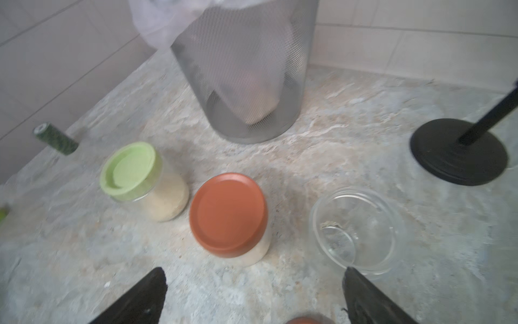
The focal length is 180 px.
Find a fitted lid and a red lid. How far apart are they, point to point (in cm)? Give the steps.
Fitted lid: at (132, 169), depth ≈ 24.8 cm
Red lid: at (229, 209), depth ≈ 18.8 cm
Gap in the image plane ≈ 14.6 cm
Depth gap = 24.8 - 18.8 = 6.0 cm
Distance = √(gap in the image plane² + depth gap²) = √(14.6² + 6.0²) = 15.8 cm
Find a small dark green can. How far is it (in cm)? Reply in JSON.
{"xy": [45, 132], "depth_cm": 39.9}
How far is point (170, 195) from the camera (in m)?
0.277
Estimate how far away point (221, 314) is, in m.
0.239
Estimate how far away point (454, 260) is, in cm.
22.6
